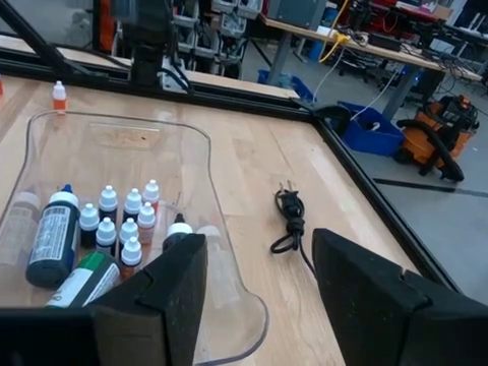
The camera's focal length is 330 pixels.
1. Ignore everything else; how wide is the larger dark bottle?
~3.6 cm
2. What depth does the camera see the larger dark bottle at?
~27.9 cm
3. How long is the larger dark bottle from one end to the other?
~9.5 cm
